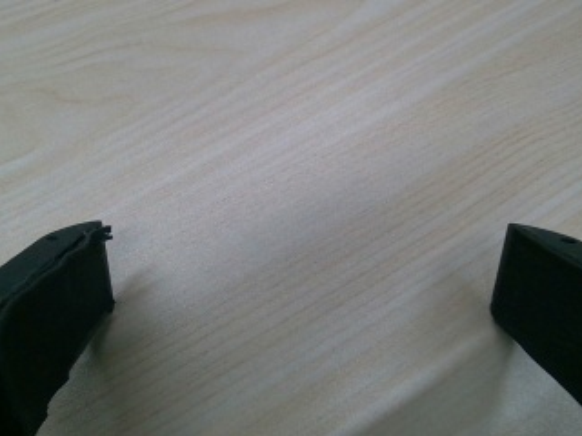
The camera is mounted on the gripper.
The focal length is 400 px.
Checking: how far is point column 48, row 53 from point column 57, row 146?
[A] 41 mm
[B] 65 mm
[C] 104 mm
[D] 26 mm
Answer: [A]
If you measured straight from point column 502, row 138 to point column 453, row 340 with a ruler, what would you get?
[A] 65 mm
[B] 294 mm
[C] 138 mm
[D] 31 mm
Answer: [A]
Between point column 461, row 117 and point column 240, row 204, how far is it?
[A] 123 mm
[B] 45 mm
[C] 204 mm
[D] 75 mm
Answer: [D]
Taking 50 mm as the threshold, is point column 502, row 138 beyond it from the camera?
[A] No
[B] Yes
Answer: [B]
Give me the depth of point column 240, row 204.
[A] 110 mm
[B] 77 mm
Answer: [A]
